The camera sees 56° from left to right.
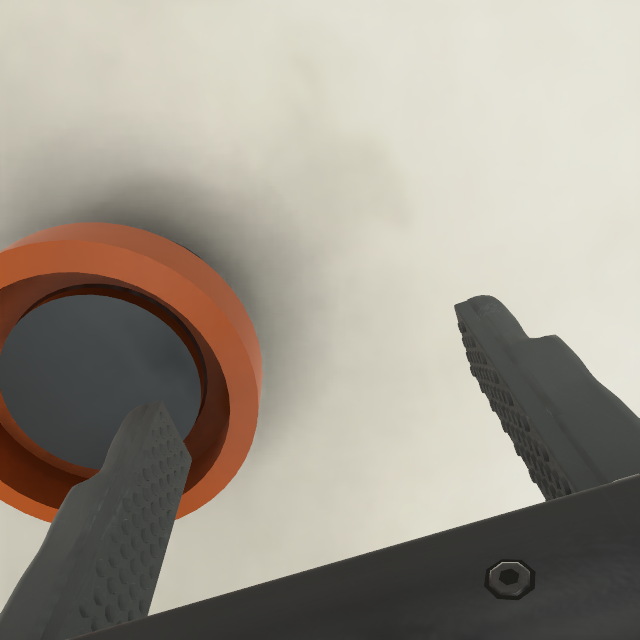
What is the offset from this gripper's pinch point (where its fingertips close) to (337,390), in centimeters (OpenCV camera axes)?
(0.8, 1.1, 8.3)

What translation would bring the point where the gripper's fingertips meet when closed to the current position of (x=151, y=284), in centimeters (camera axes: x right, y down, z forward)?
(-4.4, -2.6, 0.4)

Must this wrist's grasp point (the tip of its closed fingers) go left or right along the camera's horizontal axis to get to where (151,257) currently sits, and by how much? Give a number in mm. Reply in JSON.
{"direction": "left", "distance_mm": 44}

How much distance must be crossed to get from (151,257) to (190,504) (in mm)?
80

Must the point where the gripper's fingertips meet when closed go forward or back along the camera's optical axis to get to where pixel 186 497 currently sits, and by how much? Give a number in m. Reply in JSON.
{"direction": "forward", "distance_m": 0.031}

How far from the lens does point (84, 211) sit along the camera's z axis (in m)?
0.209

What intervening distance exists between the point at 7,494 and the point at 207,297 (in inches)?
3.59

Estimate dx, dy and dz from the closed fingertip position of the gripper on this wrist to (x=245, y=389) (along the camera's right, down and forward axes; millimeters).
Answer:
(-21, 3, 18)

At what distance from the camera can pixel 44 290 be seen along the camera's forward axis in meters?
0.176

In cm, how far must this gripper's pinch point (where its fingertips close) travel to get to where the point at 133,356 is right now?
5.9

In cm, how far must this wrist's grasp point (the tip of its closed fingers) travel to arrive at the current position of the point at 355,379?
8.3

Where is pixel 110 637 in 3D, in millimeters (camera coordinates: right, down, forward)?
(-24, 36, 67)

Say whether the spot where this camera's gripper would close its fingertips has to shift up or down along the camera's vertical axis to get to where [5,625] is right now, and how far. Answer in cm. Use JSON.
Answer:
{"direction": "down", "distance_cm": 3.1}

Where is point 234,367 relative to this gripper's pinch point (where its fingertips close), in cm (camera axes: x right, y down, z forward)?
(-2.3, -0.3, 1.5)

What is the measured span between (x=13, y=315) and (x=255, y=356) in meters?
0.073

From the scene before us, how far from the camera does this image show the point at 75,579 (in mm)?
100

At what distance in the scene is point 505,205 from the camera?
21.2cm

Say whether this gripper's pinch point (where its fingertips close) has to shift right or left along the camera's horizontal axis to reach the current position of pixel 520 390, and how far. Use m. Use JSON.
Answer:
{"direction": "right", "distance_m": 0.036}

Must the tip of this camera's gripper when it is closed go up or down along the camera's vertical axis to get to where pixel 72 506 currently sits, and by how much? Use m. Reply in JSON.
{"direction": "down", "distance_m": 0.021}

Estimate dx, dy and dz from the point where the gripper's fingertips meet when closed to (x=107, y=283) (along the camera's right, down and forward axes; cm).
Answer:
(-6.1, -2.8, 2.1)
